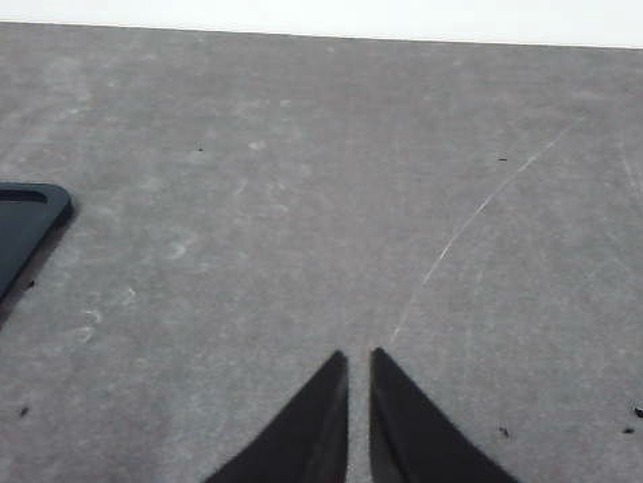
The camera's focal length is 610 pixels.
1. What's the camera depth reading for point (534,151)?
That's 18.8 inches.
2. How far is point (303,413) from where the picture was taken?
I'd estimate 3.8 inches.
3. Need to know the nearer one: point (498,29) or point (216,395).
The nearer one is point (216,395).
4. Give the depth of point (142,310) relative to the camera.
Roughly 12.3 inches from the viewpoint.
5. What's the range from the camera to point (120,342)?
Somewhere near 11.6 inches.
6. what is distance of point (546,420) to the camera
I'd say 10.3 inches.
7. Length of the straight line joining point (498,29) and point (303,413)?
I'd say 26.8 inches.
